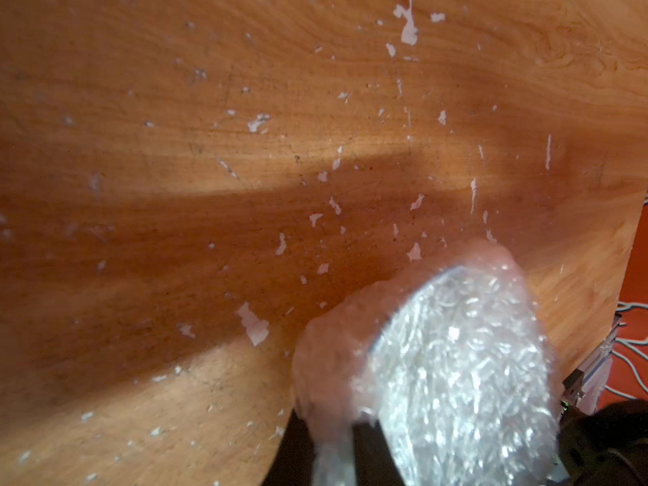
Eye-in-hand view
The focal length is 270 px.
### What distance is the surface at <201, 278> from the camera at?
99 mm

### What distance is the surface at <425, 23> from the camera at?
127 mm

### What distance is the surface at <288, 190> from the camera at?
109 mm

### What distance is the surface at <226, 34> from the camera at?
87 mm

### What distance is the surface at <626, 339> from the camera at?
553 mm

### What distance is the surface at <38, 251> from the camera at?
76 mm

